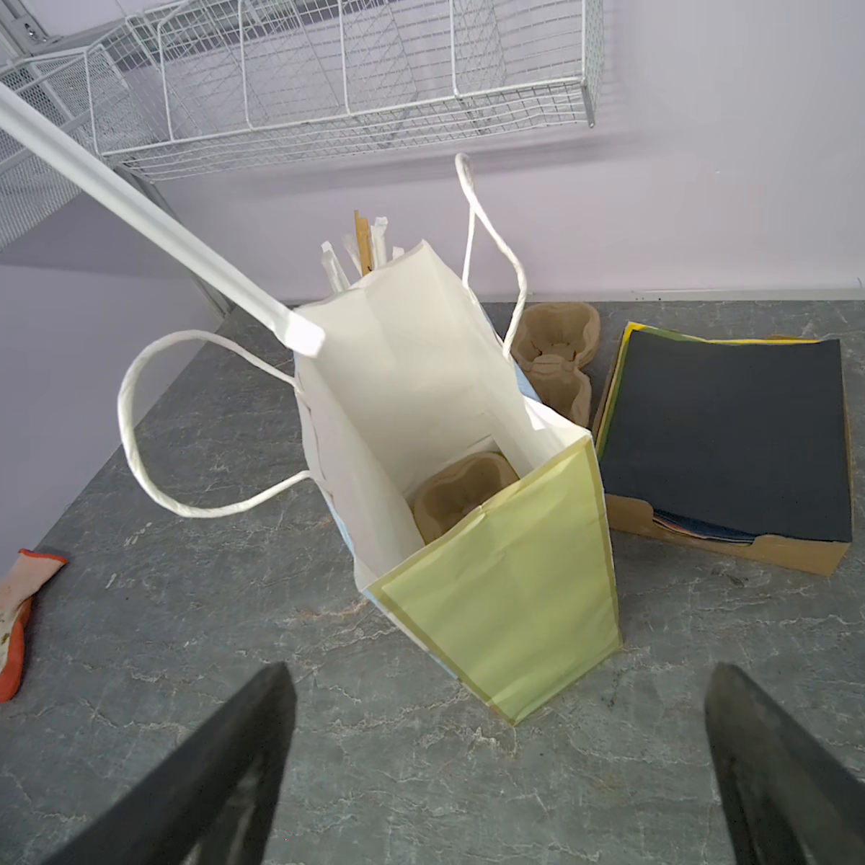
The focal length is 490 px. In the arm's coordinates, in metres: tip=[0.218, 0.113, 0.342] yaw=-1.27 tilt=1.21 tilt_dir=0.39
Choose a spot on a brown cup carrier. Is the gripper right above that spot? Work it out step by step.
Brown cup carrier: at (478, 476)
Where the gripper would land: (607, 830)
Gap right in the picture ≈ -0.087 m
Gap up in the picture ≈ 0.265 m
Picture right, in the arm's axes = (cos(yaw), sin(yaw)) = (cos(-1.27), sin(-1.27)) = (0.296, -0.955)
Picture up, in the arm's axes = (-sin(yaw), cos(yaw)) = (0.955, 0.296)
Move = gap right × picture right + gap up × picture up = -0.087 × (0.296, -0.955) + 0.265 × (0.955, 0.296) = (0.227, 0.162) m
Goal = tip + move = (0.218, 0.113) + (0.227, 0.162) = (0.445, 0.275) m
Length of the move = √(0.227² + 0.162²) = 0.279 m
Lined up (within 0.02 m)? 0.279 ≥ 0.02, so no
